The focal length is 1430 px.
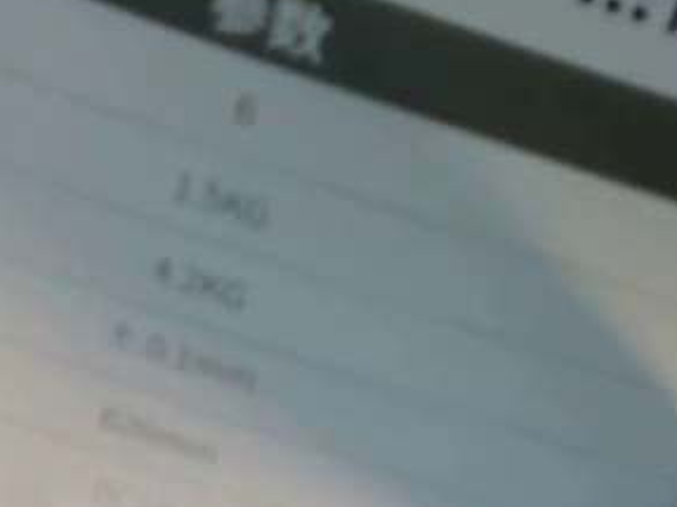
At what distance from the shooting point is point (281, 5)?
11.1 cm

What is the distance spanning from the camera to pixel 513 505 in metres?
0.122

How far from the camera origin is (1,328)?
12.8 cm

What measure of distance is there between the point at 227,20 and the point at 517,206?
0.089 ft

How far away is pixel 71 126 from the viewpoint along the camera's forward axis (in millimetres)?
120

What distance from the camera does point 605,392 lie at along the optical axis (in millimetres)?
116

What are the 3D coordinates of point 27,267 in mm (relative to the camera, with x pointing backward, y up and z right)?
(-125, -1, -27)

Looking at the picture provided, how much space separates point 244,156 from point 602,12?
0.031 meters

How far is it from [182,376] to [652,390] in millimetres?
40

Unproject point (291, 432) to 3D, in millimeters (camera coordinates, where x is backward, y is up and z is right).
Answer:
(-125, -16, -4)

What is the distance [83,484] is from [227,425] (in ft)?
0.051

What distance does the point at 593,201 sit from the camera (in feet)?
0.362

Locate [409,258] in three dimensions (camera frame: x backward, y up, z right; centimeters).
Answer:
(-11.6, 0.0, 0.6)

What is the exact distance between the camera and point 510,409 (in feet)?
0.390

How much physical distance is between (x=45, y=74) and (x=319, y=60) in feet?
0.076

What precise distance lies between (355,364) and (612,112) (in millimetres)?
31

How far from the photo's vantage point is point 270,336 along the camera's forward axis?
0.399 feet

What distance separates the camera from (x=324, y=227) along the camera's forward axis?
117mm
